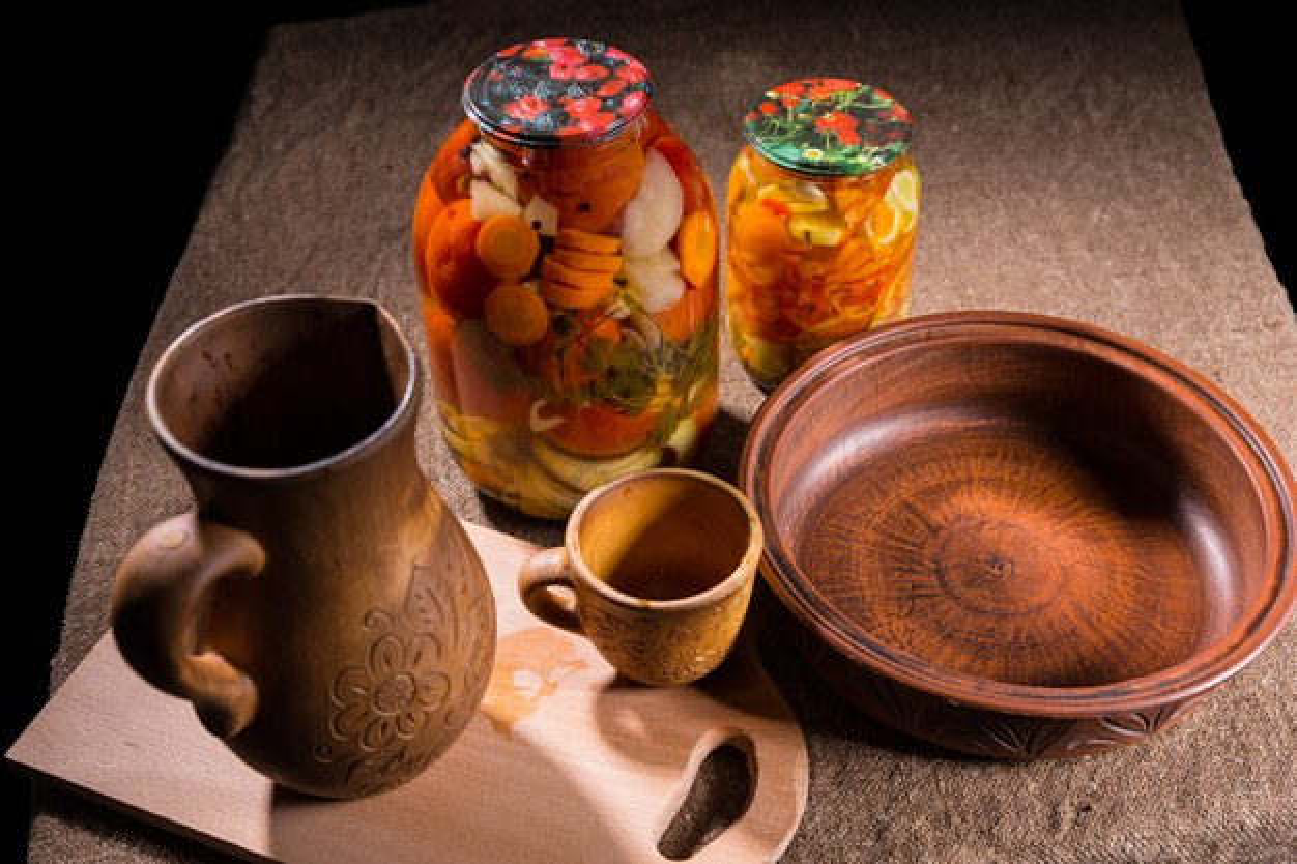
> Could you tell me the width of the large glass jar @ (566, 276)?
14.4 centimeters
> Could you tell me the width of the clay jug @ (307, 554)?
14.8 centimeters
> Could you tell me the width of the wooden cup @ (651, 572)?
10.2 centimeters
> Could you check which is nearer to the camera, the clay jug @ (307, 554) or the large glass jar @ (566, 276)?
The clay jug
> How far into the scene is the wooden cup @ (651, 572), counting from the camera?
101.8 centimeters
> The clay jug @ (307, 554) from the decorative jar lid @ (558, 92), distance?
27.6 centimeters
